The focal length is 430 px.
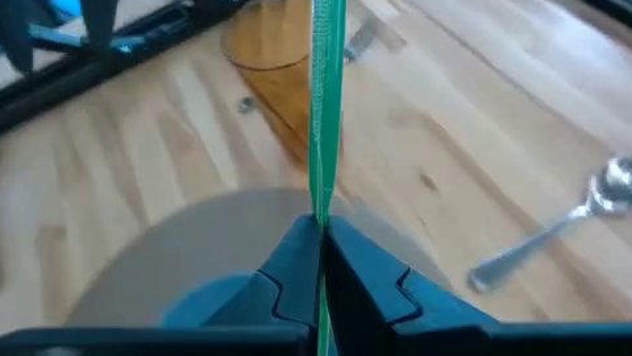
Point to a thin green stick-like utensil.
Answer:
(329, 77)

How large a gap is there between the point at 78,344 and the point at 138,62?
0.62 metres

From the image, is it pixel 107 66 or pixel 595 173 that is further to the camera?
pixel 107 66

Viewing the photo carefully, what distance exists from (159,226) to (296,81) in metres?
0.22

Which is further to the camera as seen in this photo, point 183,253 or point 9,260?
point 9,260

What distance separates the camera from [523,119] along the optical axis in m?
0.43

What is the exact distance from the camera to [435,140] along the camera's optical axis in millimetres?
433

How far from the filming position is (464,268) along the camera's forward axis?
0.36m

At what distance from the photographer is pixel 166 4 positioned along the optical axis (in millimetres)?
639

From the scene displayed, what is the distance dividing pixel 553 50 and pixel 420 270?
11.28 inches

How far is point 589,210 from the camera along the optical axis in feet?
1.21

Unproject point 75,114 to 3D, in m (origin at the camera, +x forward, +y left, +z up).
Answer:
(0.551, 0.322, 0.085)

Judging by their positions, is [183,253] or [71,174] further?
[71,174]

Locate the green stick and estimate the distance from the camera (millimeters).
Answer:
(323, 224), 100 millimeters

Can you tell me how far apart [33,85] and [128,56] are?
0.471ft

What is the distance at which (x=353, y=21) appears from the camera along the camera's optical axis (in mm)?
546

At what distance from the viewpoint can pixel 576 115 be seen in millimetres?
420

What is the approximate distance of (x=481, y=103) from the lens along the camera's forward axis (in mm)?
446

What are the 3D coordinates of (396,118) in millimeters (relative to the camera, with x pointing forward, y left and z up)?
(455, -84, 63)
